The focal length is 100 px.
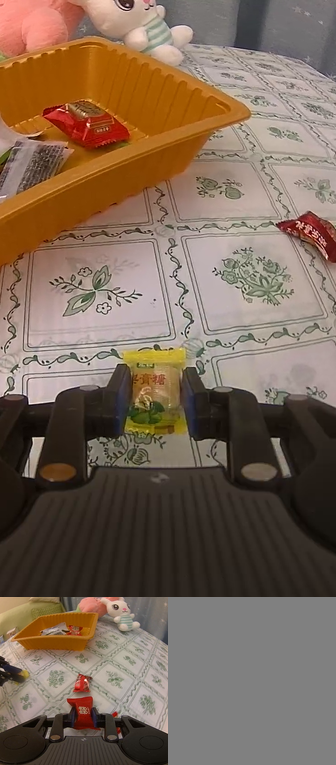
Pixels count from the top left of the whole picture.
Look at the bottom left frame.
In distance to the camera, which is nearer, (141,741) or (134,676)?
(141,741)

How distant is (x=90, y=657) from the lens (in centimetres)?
25.4

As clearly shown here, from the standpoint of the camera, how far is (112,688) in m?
0.20

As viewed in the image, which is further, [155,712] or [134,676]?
[134,676]

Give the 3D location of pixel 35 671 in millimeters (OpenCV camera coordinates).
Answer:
(-127, -27, 230)

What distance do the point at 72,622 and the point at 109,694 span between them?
1.075 ft

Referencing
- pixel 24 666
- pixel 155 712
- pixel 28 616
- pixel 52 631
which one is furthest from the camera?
pixel 28 616

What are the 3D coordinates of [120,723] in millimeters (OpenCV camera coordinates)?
(36, 40, 82)

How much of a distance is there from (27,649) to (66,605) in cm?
124.3

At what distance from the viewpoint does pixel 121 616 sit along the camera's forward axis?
32.3cm

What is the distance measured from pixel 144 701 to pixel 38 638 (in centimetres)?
31.3

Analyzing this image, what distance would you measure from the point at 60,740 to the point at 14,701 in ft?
0.64

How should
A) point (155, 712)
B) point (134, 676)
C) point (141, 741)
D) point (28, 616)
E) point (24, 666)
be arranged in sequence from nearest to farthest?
point (141, 741), point (155, 712), point (134, 676), point (24, 666), point (28, 616)

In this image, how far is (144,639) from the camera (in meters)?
0.35

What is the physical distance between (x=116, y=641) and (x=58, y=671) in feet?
0.74

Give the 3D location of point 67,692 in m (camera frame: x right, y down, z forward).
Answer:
(-0.034, 0.022, 0.195)

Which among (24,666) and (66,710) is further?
(24,666)

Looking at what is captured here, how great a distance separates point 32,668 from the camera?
0.24m

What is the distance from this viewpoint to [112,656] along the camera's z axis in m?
0.26

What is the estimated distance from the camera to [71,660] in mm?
250

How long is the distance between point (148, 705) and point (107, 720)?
15.3cm

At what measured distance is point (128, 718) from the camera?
8.0 centimetres

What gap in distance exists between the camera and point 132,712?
167mm
